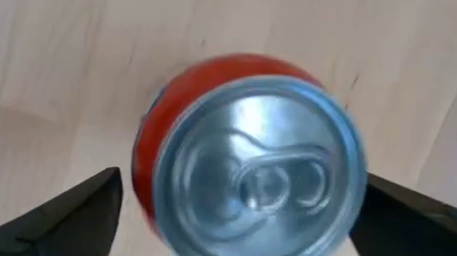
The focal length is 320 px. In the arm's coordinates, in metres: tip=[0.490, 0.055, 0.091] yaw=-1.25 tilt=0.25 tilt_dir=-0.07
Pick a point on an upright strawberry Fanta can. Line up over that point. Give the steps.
Upright strawberry Fanta can: at (249, 168)
Spot straight below the gripper: (229, 187)
Error right in the image ≈ -0.002 m
Error up in the image ≈ 0.014 m
Image right, in the arm's axes = (cos(yaw), sin(yaw)) = (cos(-1.25), sin(-1.25)) = (0.315, -0.949)
Image up, in the arm's axes = (-sin(yaw), cos(yaw)) = (0.949, 0.315)
Move = error right · image right + error up · image up = -0.002 · (0.315, -0.949) + 0.014 · (0.949, 0.315) = (0.013, 0.006) m
Goal = tip + move = (0.490, 0.055) + (0.013, 0.006) = (0.503, 0.061) m
Length of the move = √(0.013² + 0.006²) = 0.014 m
Already lined up (within 0.02 m)? 0.014 < 0.02, so yes
